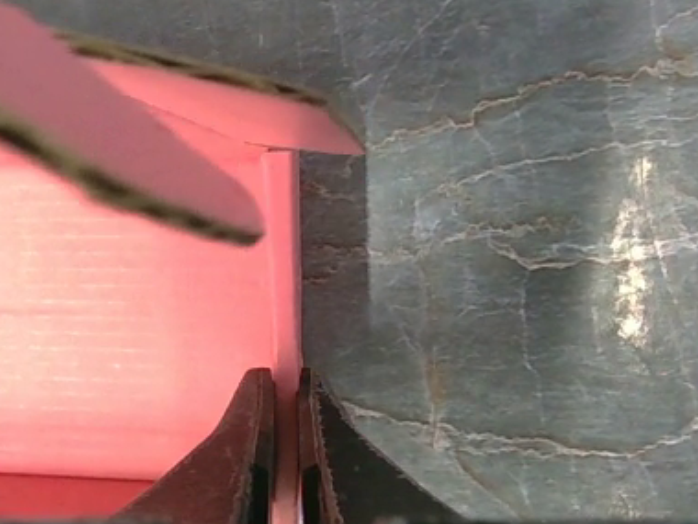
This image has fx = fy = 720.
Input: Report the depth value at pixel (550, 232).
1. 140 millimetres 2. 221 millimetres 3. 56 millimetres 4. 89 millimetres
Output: 1.
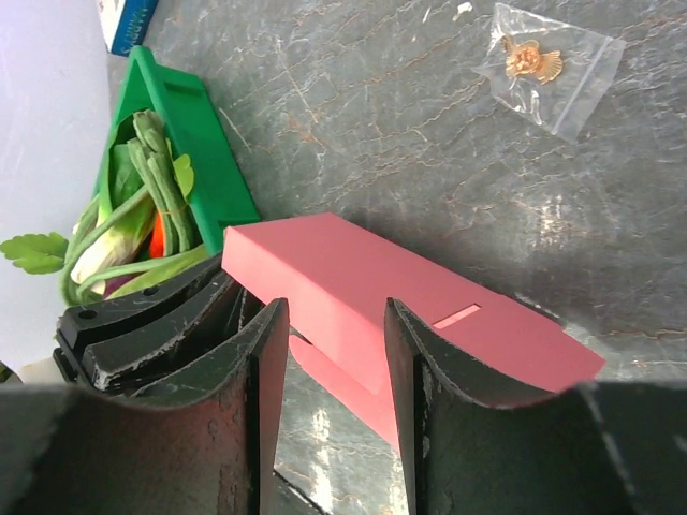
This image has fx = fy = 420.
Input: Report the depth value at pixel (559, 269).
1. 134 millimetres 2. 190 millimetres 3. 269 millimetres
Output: 2.
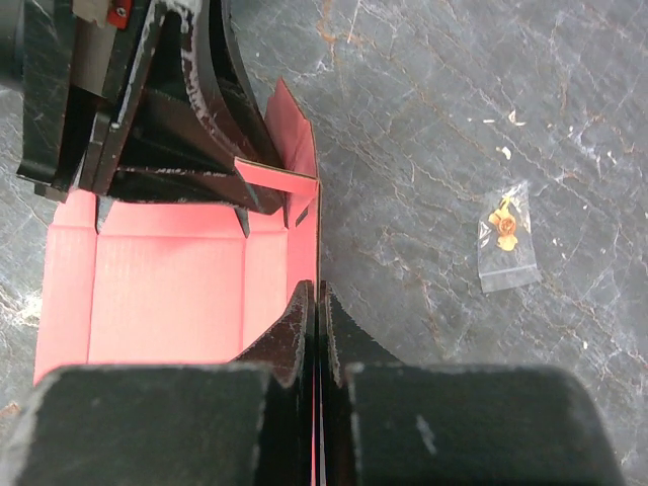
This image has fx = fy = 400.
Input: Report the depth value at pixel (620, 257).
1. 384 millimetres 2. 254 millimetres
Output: 2.
